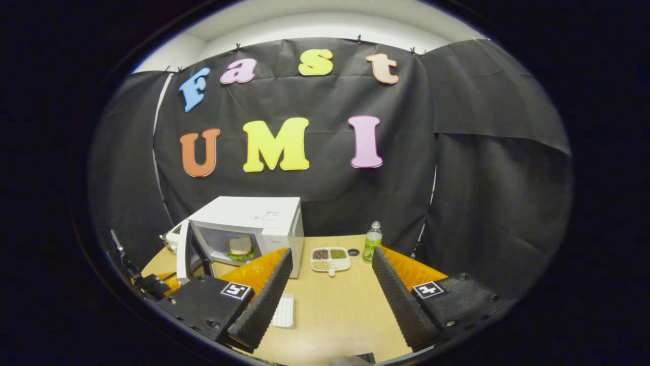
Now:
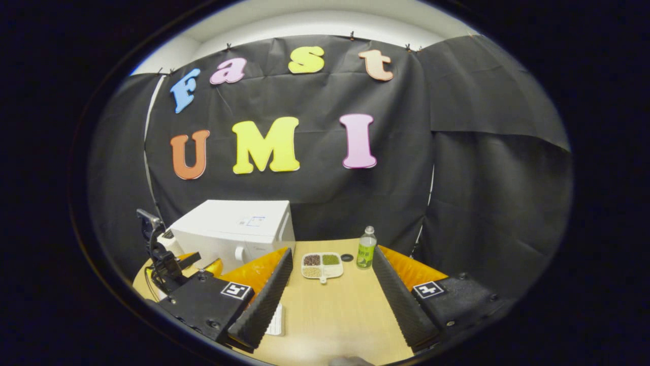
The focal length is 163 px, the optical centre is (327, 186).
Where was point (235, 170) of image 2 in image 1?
[246, 168]
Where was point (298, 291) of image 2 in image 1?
[308, 283]
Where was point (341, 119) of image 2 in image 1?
[349, 120]
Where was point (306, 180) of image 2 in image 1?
[315, 178]
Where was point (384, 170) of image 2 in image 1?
[389, 170]
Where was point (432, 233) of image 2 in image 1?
[434, 231]
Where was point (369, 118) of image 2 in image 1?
[376, 120]
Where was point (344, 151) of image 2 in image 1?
[352, 151]
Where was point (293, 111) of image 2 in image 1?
[303, 111]
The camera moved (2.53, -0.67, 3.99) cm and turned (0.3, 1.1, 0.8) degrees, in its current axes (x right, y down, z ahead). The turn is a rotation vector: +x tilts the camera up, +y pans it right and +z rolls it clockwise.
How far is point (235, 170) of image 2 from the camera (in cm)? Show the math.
In image 1: (246, 168)
Lens distortion: too large to triangulate
Depth ~ 76.9 cm
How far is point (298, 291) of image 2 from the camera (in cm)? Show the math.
In image 1: (308, 283)
Lens distortion: too large to triangulate
Depth ~ 43.3 cm
